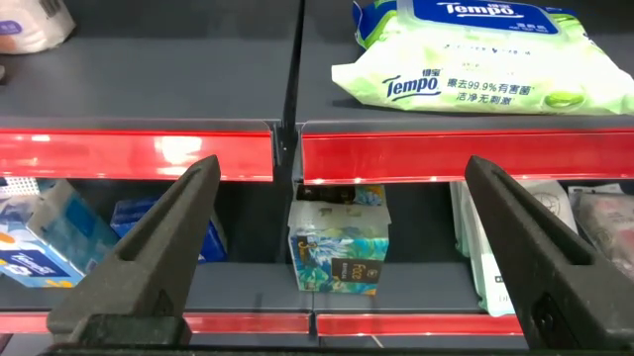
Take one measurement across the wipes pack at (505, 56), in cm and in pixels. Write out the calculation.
True size ~ 16.1 cm
Endpoints: (364, 52), (612, 60)
Size in pixels = sqrt((612 - 364)**2 + (60 - 52)**2) = 248 px
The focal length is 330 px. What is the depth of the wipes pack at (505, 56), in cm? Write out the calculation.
Distance = focal length * true size / size in pixels = 330 * 16.1 / 248 = 21.4 cm
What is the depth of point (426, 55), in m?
0.219
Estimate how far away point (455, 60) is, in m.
0.215
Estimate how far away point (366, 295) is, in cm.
57.8
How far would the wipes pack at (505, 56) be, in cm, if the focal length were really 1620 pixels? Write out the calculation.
Distance = focal length * true size / size in pixels = 1620 * 16.1 / 248 = 105.2 cm
